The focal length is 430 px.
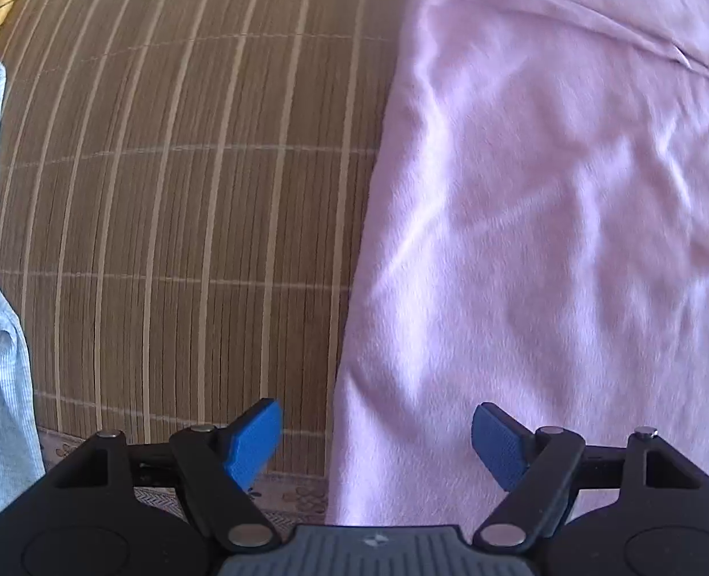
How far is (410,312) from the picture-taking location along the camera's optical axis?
17.5 centimetres

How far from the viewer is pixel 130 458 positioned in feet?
0.274

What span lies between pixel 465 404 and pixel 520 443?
8.1 cm

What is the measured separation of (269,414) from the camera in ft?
0.398

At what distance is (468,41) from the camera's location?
0.563 ft

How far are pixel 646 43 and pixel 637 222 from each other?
0.377 ft

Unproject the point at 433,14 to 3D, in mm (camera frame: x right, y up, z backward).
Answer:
(35, 131, -171)

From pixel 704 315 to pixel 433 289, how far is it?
0.519ft

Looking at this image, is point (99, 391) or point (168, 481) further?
point (99, 391)

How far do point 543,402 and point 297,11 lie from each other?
0.228 m

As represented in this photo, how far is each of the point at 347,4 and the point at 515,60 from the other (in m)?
0.090

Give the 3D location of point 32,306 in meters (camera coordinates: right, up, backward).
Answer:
(-0.180, -0.007, -0.190)

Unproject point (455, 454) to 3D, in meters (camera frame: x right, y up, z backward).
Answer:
(0.044, -0.074, -0.177)

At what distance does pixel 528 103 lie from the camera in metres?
0.171

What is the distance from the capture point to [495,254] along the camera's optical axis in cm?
17.6

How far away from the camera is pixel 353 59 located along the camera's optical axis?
0.624ft

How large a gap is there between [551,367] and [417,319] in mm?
67

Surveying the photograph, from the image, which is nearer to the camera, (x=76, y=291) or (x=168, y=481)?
(x=168, y=481)

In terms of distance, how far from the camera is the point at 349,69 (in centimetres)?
19.0

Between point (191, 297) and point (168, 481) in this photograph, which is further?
point (191, 297)

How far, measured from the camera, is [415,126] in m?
0.167
